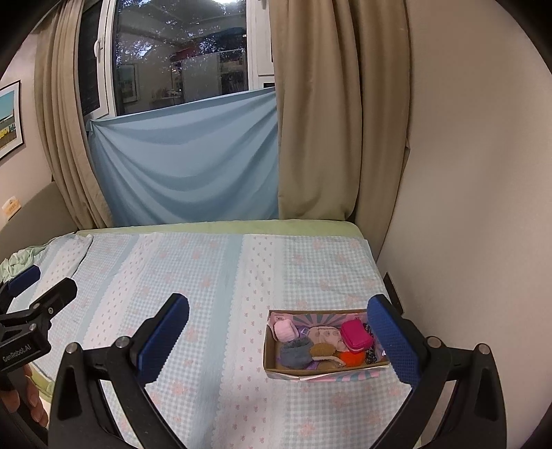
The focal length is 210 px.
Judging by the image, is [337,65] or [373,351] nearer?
[373,351]

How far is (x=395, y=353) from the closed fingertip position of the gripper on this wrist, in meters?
0.078

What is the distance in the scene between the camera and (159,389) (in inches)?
16.24

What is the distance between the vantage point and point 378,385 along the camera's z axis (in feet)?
1.346

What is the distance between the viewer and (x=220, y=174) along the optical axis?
1.095 m

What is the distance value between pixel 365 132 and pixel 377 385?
0.882 m

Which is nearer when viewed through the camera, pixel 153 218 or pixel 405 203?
pixel 405 203

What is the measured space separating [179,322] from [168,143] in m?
1.164

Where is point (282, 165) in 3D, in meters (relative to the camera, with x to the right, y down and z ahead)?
(0.026, -0.306, 0.932)

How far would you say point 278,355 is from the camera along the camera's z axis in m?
0.510

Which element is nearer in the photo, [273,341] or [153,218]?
[273,341]

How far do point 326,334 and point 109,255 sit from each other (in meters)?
1.044

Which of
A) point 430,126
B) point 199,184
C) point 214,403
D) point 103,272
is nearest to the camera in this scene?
point 214,403

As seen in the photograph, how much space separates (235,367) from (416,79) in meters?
1.132

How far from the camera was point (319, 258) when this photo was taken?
808 millimetres

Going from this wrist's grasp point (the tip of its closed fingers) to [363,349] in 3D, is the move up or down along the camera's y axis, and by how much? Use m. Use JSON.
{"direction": "down", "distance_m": 0.255}

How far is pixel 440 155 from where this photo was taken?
0.522 metres

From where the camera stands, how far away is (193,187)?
3.726 ft

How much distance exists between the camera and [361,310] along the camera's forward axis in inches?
20.29

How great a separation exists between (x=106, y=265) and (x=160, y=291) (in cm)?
40.5

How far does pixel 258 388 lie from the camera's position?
443 millimetres

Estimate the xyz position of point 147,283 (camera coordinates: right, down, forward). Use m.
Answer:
(-0.511, 0.195, 0.719)

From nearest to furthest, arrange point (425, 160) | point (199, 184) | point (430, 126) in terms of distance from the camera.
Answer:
1. point (430, 126)
2. point (425, 160)
3. point (199, 184)

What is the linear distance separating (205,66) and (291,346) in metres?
1.222

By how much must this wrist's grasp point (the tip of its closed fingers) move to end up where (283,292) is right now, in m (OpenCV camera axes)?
(0.021, 0.157, 0.566)

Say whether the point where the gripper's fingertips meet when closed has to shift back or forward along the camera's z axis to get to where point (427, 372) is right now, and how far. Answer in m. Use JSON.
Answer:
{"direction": "back", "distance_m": 0.080}

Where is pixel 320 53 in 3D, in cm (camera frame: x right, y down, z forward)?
(16.0, -66.4, 56.1)
